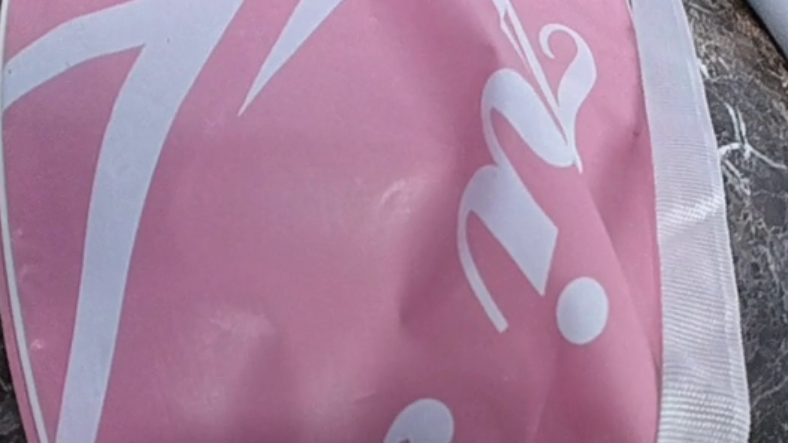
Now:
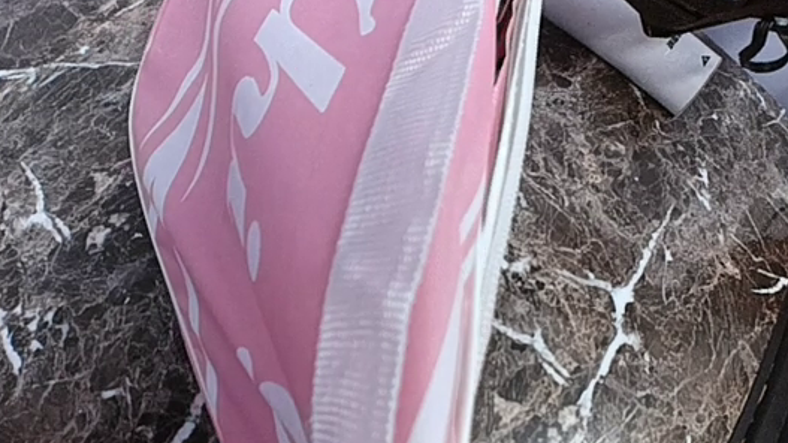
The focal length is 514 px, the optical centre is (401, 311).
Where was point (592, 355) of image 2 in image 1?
out of view
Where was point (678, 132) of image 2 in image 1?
out of view
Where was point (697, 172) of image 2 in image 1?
out of view
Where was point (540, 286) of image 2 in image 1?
out of view
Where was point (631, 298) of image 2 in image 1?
out of view
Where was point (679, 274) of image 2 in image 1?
out of view
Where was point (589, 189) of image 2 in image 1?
out of view
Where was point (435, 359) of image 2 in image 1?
moved
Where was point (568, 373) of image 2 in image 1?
out of view
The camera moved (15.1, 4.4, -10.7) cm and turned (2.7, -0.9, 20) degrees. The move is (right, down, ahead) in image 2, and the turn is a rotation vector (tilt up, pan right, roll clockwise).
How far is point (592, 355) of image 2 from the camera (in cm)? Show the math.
Same point in image 1: out of view, so can't triangulate
Depth by eye ≈ 26.3 cm
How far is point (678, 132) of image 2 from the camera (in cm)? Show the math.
Same point in image 1: out of view, so can't triangulate
Depth by eye ≈ 36.0 cm
